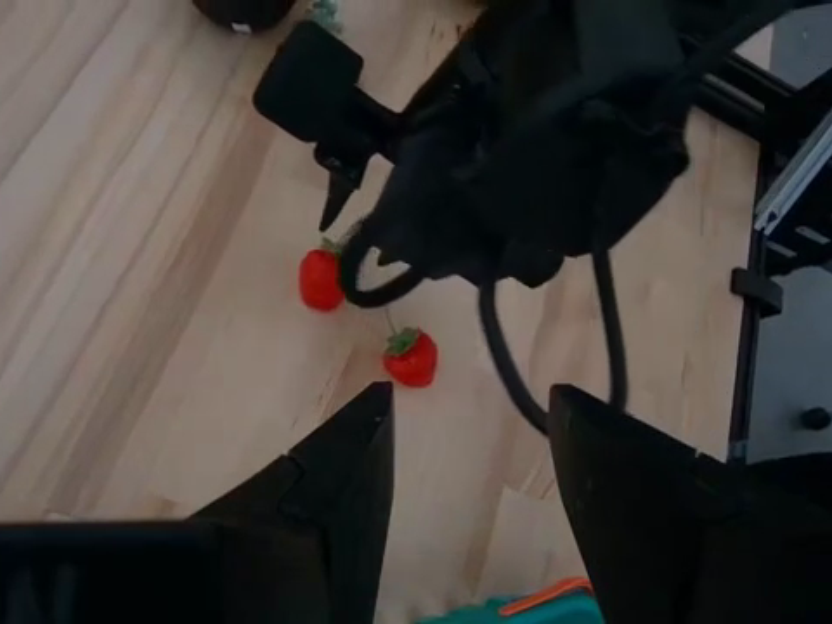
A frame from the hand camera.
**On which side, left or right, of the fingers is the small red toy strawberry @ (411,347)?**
left

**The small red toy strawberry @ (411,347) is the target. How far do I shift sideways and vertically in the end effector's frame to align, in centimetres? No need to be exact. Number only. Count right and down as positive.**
-2, 10

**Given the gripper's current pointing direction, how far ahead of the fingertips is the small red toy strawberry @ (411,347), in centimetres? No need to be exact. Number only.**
26

